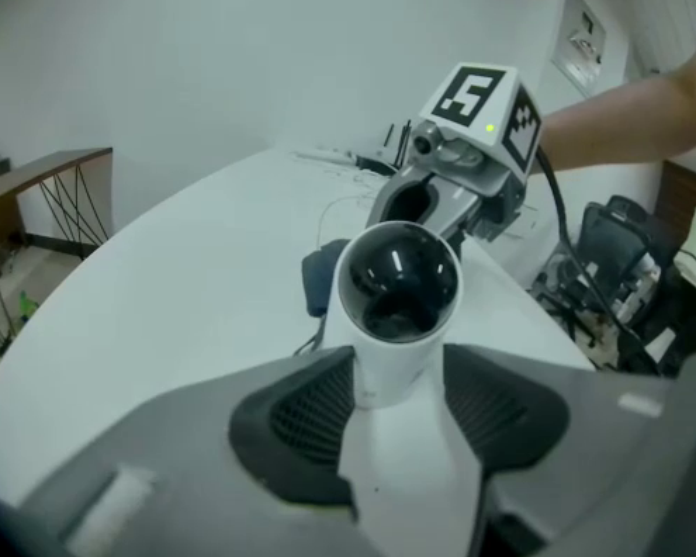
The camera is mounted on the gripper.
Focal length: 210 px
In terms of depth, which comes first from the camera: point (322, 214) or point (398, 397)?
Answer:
Going with point (398, 397).
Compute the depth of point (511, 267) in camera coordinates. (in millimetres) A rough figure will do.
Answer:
It's about 1161 mm away.
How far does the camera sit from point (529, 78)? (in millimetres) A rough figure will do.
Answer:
Close to 470 mm.
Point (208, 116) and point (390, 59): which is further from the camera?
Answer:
Point (208, 116) is farther.
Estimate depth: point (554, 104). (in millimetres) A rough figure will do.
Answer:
495 mm from the camera.
